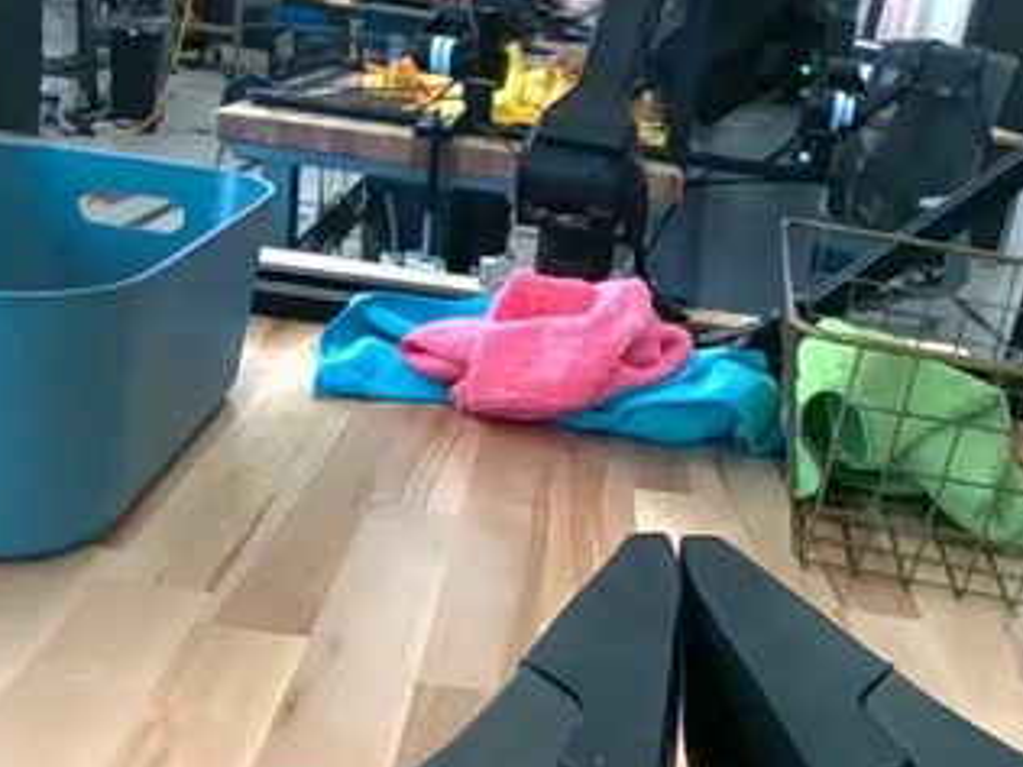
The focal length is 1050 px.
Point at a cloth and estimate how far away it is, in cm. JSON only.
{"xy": [901, 419], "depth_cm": 55.2}
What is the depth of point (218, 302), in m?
0.525
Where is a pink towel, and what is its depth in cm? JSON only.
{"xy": [571, 344], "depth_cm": 62.2}
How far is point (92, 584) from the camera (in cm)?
42.1
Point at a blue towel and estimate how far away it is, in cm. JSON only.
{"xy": [717, 402], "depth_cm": 62.2}
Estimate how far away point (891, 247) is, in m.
0.761
